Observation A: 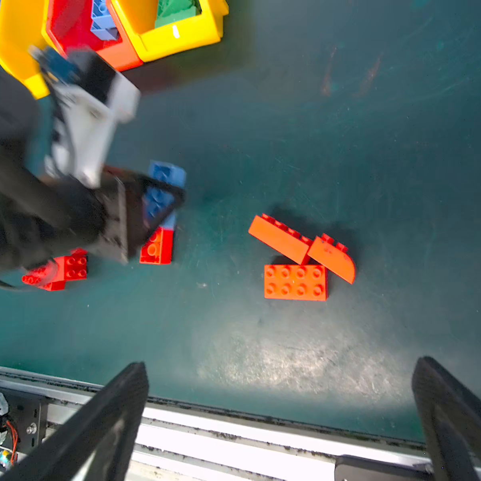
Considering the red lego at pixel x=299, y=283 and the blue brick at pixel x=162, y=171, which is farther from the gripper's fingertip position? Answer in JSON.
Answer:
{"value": "blue brick"}
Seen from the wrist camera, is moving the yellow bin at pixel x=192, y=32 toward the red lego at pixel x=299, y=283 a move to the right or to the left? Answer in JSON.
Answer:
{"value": "right"}
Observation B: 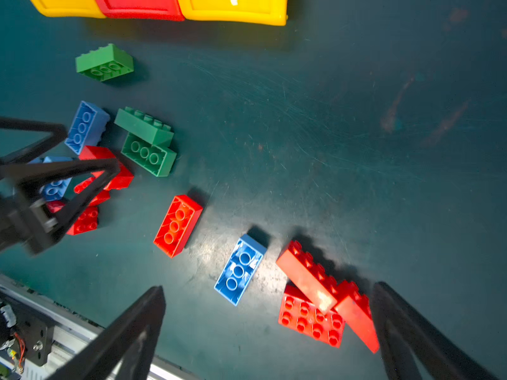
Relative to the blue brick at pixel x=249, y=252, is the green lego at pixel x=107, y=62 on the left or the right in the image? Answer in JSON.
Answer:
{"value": "left"}
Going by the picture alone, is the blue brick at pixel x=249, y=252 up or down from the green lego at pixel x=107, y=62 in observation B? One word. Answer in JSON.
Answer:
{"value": "down"}
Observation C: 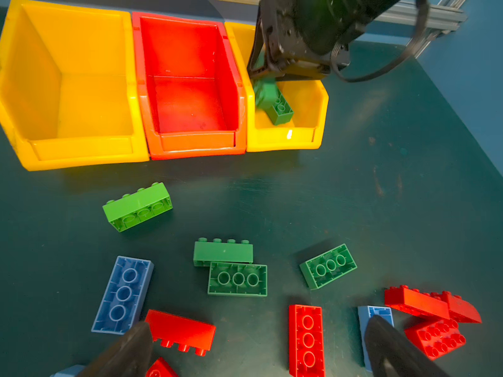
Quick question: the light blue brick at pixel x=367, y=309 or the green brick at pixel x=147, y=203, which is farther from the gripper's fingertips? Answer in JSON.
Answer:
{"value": "light blue brick"}
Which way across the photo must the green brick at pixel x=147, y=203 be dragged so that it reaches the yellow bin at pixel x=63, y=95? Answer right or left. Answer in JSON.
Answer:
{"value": "left"}
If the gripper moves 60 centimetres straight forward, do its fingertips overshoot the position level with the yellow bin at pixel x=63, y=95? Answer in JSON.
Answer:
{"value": true}
